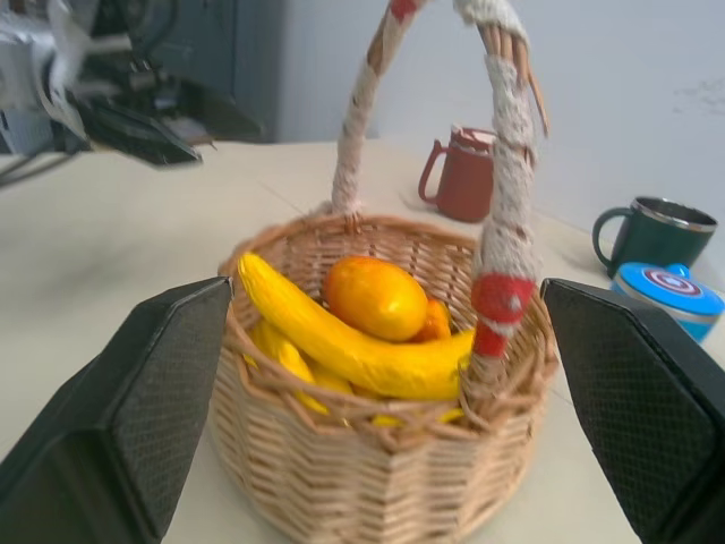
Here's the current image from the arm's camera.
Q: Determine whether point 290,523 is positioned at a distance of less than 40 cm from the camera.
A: Yes
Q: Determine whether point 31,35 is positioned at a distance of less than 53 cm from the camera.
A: Yes
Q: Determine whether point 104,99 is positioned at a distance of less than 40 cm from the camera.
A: Yes
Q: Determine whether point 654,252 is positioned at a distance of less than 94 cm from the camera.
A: Yes
